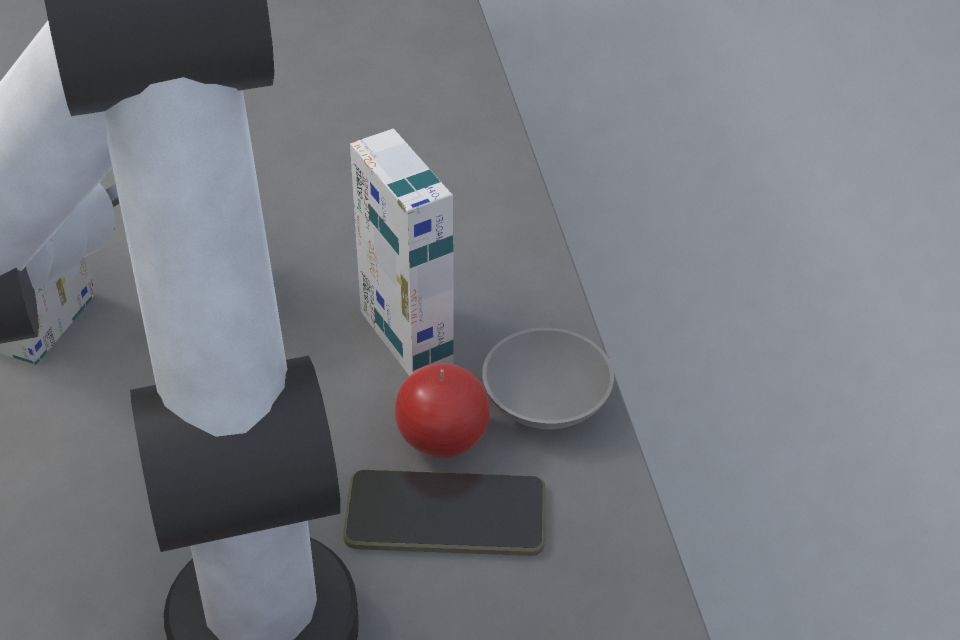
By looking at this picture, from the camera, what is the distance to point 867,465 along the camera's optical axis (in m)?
1.977

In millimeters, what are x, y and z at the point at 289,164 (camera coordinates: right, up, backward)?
(-177, 144, -1369)

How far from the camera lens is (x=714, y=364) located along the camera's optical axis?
2108mm

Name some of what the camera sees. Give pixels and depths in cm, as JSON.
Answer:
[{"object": "bowl", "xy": [547, 377], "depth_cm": 117.2}]

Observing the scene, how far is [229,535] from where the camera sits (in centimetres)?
85.3

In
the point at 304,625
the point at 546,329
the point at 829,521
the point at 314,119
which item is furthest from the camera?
the point at 829,521

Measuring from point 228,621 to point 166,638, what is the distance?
0.087 meters

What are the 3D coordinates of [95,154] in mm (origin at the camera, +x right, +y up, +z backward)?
(-207, 89, -793)

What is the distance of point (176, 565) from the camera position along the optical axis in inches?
41.09

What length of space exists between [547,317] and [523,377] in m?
0.076

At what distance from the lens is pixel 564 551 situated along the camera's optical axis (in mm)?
1056

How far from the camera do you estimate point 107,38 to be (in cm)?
72.1

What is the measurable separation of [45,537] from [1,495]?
5.6 cm

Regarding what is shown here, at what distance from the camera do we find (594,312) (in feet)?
7.159

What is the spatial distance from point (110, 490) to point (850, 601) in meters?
1.056

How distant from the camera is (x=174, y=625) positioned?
0.967 m

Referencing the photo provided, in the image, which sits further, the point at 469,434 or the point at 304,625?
the point at 469,434

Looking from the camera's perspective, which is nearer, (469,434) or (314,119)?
(469,434)
